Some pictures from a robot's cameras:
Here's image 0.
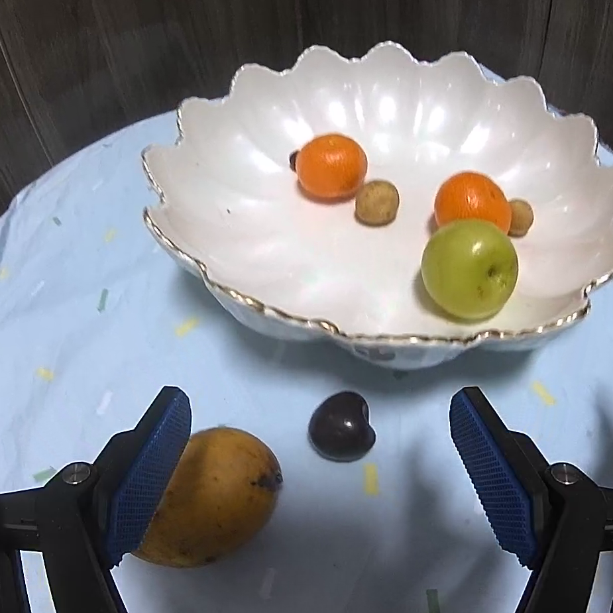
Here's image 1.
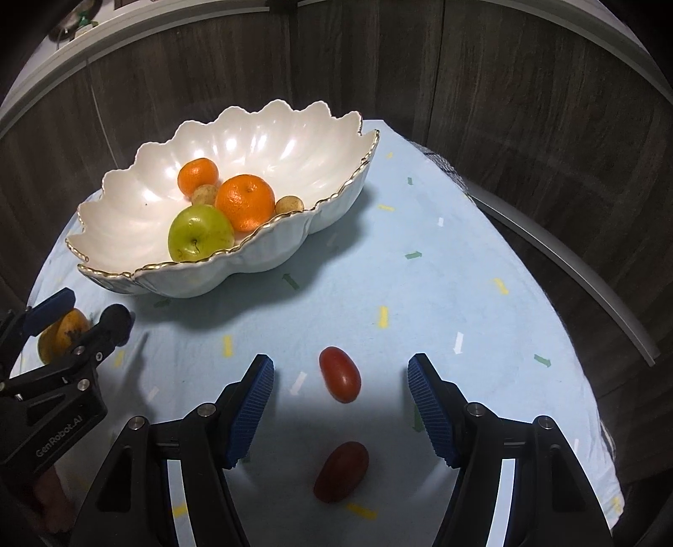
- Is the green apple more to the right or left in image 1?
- left
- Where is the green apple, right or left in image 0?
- right
